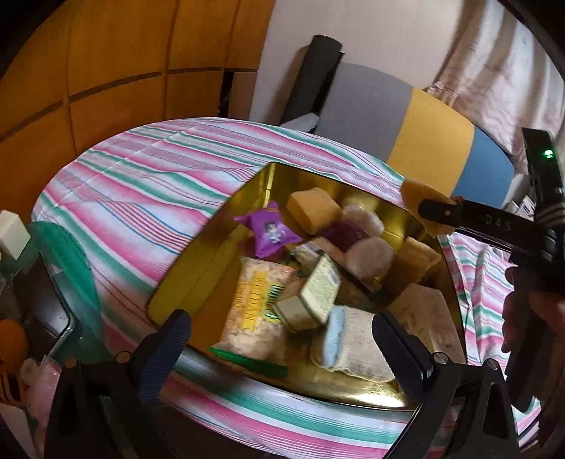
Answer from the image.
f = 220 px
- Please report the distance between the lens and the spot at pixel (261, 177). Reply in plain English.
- Seen from the camera, the spot at pixel (261, 177) lies at a depth of 0.284 m.
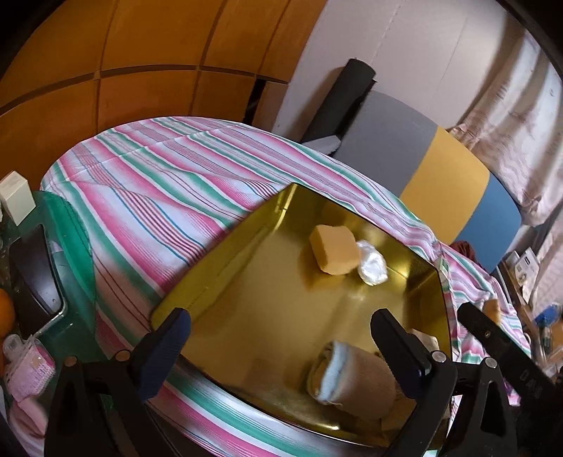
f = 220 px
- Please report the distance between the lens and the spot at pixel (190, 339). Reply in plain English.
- Seen from the camera, the spot at pixel (190, 339) lies at a depth of 0.160 m.
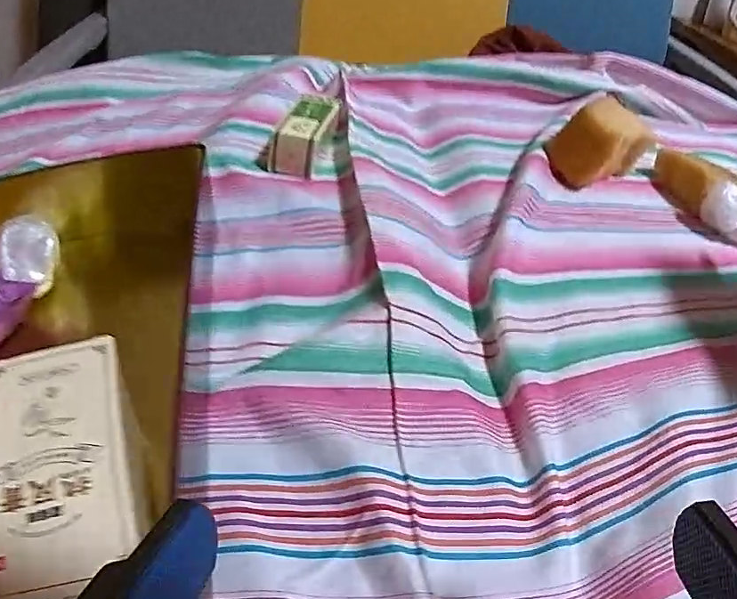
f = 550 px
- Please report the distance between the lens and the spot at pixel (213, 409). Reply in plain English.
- Seen from the camera, the spot at pixel (213, 409) lies at a depth of 0.210 m.
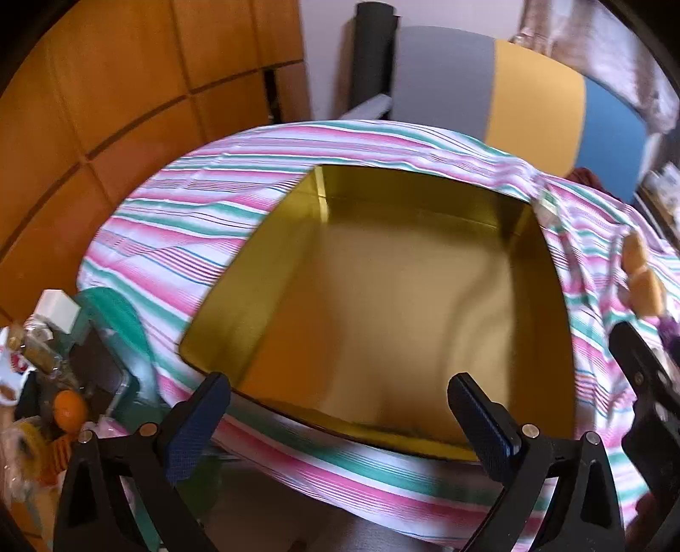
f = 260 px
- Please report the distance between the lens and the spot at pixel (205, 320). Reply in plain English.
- Seen from the camera, the spot at pixel (205, 320) lies at a depth of 0.176 m.
